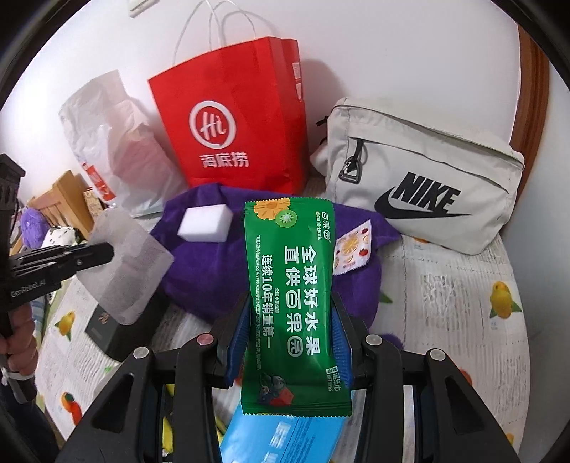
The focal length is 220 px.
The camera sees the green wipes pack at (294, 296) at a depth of 107 mm.
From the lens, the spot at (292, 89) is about 266 mm away.
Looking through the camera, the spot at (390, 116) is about 235 mm away.
